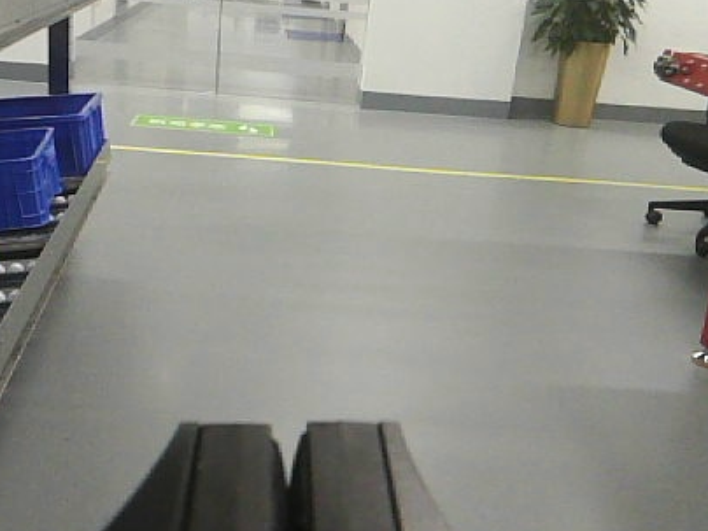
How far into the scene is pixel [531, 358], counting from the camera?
It's 236 centimeters away.
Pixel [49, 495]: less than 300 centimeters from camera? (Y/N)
Y
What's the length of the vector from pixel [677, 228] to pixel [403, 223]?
About 116 centimeters, straight-line.
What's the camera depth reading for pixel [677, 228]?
The camera is 364 centimeters from pixel [677, 228].
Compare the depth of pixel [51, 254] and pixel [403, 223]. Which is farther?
Pixel [403, 223] is further.
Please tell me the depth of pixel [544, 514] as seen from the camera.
Its depth is about 174 centimeters.
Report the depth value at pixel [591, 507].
The depth is 178 centimeters.
